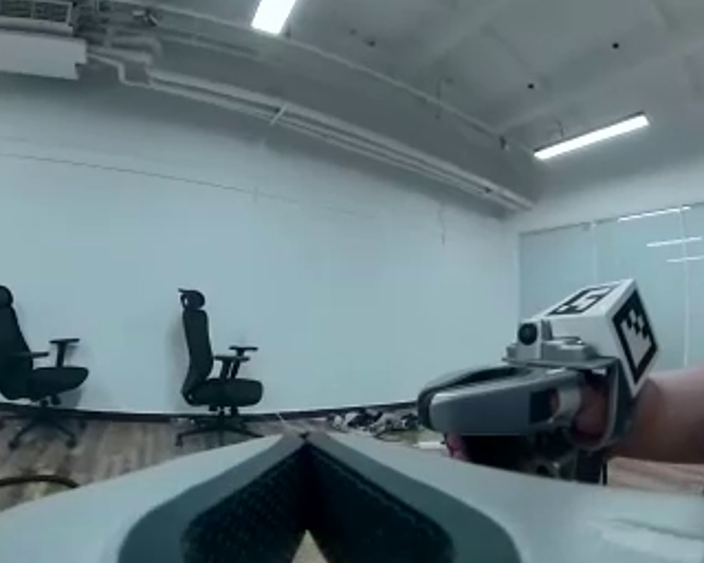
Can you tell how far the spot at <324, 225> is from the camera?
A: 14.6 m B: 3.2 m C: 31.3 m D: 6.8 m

B: 3.2 m

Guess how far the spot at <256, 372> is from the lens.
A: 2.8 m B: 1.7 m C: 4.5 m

A: 2.8 m

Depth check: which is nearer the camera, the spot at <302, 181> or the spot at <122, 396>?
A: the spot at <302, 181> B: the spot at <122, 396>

B: the spot at <122, 396>

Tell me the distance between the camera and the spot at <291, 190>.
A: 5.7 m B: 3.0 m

B: 3.0 m

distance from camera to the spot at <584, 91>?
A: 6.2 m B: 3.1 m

B: 3.1 m

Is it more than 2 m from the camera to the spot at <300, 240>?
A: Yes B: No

A: Yes

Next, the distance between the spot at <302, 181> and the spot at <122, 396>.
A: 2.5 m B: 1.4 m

A: 2.5 m

